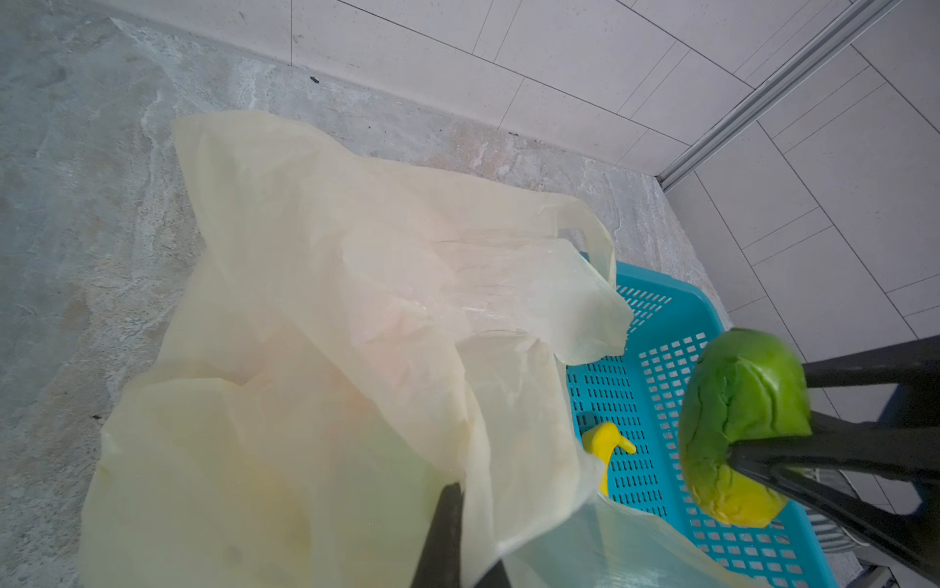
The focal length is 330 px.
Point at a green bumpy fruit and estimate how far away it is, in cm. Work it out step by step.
Location: (745, 395)
Endpoints: (718, 520), (770, 334)
Size in the image = √((770 - 718)² + (520 - 334)²) = 193 px
True size ≈ 10.1 cm
Depth = focal length × true size / size in the image = 330 × 10.1 / 193 = 17.3 cm
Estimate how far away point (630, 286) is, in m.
0.38
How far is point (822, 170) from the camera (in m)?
0.59
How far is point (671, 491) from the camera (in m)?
0.38
